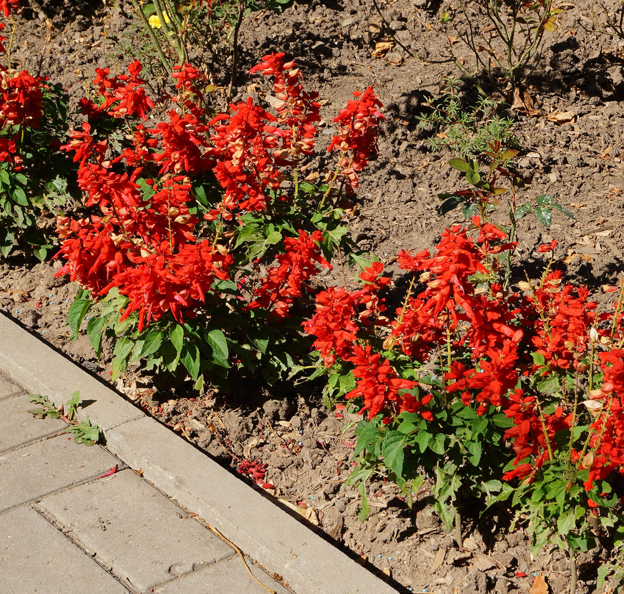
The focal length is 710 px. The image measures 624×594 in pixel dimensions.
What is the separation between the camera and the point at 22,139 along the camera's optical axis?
3.97 m

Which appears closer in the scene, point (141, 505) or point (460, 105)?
point (141, 505)

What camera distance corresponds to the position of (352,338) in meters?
2.32

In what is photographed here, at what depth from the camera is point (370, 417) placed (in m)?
2.16

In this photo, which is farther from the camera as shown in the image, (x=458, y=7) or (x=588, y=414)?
(x=458, y=7)

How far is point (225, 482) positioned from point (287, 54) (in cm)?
399

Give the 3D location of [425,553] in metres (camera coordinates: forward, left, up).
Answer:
(2.46, -0.40, -0.89)

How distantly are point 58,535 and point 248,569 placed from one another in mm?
707

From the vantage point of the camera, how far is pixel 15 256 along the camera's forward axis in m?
4.63

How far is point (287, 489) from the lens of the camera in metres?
2.86

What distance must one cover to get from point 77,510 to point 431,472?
1.32m

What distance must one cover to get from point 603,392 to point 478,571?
82 centimetres

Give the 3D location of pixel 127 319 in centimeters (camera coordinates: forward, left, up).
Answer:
(283, 74, -9)

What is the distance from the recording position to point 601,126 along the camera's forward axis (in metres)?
4.82

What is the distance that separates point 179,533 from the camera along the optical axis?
2547 millimetres

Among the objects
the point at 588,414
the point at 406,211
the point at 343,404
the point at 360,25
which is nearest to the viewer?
the point at 588,414

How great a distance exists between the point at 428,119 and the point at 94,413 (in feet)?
9.80

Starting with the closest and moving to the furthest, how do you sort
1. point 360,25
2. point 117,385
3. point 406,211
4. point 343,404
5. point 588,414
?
point 588,414 < point 343,404 < point 117,385 < point 406,211 < point 360,25

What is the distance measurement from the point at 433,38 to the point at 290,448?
13.1 feet

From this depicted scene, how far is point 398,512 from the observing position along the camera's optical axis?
263 cm

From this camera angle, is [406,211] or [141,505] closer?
[141,505]

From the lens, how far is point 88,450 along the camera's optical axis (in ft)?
9.91

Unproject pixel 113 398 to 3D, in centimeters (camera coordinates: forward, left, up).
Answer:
(321, 90, -46)
